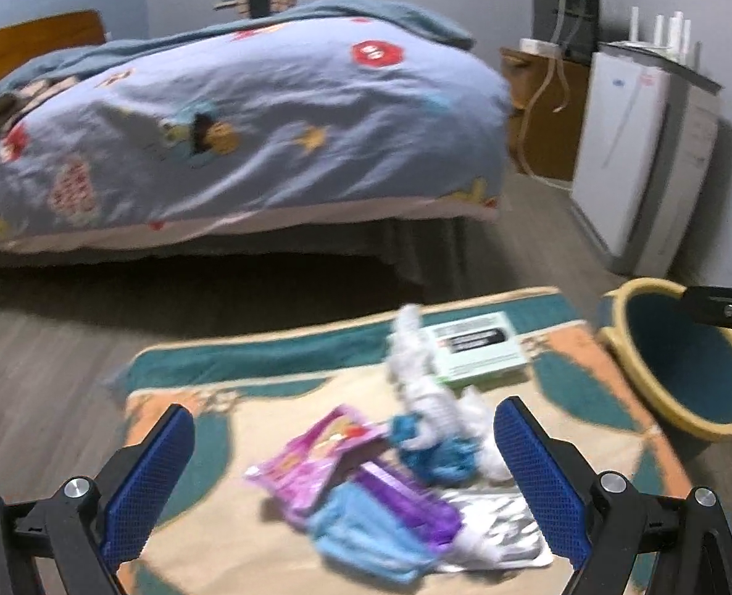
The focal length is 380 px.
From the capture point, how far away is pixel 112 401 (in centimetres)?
57.4

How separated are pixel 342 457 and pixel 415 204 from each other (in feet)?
1.146

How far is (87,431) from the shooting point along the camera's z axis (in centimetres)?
52.0

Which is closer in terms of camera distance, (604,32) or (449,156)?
(449,156)

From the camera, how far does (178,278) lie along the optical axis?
2.786 ft

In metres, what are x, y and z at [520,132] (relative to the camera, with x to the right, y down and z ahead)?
(0.615, -0.647, 1.311)

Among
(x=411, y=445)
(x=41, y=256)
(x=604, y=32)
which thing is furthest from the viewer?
(x=604, y=32)

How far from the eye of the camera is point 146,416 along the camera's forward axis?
12.19 inches

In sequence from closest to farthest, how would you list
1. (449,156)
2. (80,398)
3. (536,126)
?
(449,156) < (80,398) < (536,126)

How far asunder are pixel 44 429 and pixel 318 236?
65.8 cm

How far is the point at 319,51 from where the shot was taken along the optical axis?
1.612 feet

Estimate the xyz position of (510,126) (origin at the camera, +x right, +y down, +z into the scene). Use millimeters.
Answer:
(624, -731, 1430)

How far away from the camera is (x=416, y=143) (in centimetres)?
46.9

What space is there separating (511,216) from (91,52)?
1.471 m

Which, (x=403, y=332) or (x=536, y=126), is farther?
(x=536, y=126)

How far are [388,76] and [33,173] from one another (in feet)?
2.595

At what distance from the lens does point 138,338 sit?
0.697 metres

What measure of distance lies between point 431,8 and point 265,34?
2.515 metres

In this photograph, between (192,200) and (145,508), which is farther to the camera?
(192,200)

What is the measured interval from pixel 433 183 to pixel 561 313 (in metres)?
0.234

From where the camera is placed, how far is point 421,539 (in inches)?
8.79

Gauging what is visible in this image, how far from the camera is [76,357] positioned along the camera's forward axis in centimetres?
64.6

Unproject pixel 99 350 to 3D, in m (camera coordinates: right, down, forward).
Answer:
(-0.571, 0.115, 0.667)
